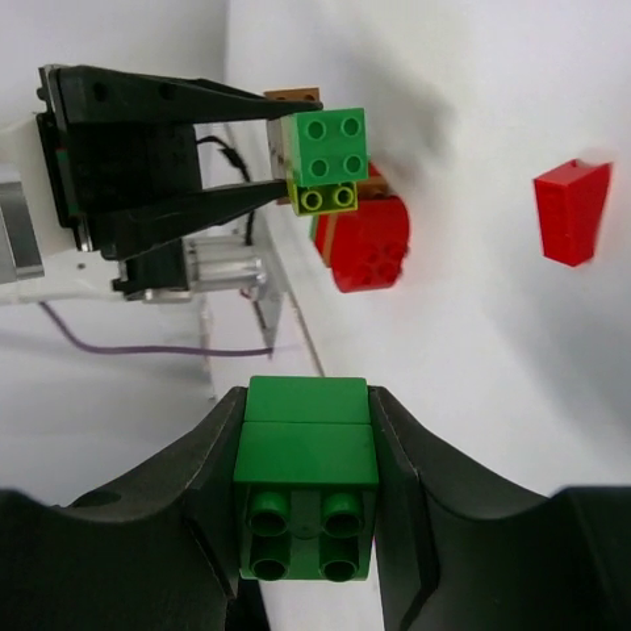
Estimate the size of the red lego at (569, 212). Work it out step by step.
Actual size: about 3.6 cm
Edges: (565, 262), (574, 160)
Size in pixels = sqrt((574 - 565)^2 + (262 - 160)^2) = 102 px
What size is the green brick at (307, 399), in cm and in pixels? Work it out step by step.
Actual size: about 3.1 cm
Edges: (248, 398), (367, 401)
Size in pixels = sqrt((367 - 248)^2 + (401 - 398)^2) = 119 px
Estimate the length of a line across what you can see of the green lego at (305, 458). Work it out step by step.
Actual size: about 4.8 cm
Edges: (303, 578), (307, 378)
Size in pixels = sqrt((307 - 303)^2 + (578 - 378)^2) = 200 px
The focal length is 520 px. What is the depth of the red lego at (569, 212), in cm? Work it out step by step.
Depth = focal length * actual size / size in pixels = 520 * 3.6 / 102 = 18.4 cm
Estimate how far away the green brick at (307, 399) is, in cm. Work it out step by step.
Depth = focal length * actual size / size in pixels = 520 * 3.1 / 119 = 13.5 cm
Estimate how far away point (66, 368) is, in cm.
119.0
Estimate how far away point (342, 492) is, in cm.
11.0
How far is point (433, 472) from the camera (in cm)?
8.4
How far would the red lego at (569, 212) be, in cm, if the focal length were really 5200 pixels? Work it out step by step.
Depth = focal length * actual size / size in pixels = 5200 * 3.6 / 102 = 183.5 cm
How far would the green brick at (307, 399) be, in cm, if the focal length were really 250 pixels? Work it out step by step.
Depth = focal length * actual size / size in pixels = 250 * 3.1 / 119 = 6.5 cm
